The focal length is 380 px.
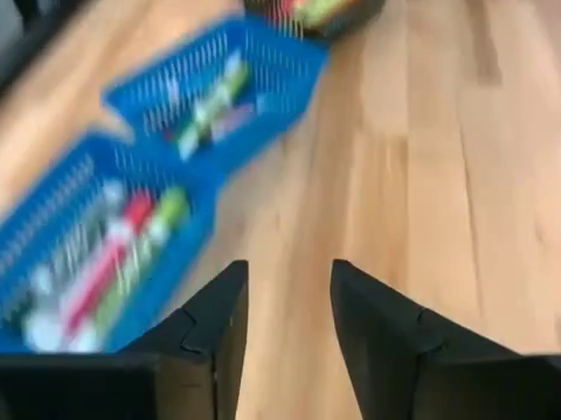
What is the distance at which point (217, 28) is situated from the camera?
1.113 ft

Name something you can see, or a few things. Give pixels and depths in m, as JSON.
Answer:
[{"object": "baskets", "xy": [81, 268], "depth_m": 0.244}]

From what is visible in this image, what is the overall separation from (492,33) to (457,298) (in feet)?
1.041

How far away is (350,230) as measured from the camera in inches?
11.01

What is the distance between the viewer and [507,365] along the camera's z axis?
0.044m

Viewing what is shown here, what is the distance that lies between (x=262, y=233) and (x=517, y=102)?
26.6 centimetres

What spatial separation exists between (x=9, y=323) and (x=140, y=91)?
0.639 feet

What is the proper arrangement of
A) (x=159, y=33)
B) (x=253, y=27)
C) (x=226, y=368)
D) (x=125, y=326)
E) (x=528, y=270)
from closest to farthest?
1. (x=226, y=368)
2. (x=125, y=326)
3. (x=528, y=270)
4. (x=253, y=27)
5. (x=159, y=33)

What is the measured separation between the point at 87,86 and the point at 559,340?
448 mm

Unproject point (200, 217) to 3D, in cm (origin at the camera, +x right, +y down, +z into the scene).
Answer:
(-4.9, 0.5, 23.0)

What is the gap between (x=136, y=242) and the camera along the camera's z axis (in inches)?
9.57

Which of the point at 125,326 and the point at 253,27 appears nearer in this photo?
the point at 125,326

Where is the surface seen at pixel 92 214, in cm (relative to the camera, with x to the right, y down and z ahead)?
(-13.6, 0.3, 26.7)

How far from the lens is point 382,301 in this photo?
80mm

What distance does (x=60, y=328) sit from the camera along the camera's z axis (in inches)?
8.64

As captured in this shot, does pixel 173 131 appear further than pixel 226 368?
Yes

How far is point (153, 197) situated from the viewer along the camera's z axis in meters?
0.263

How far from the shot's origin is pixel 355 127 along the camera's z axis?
0.340m
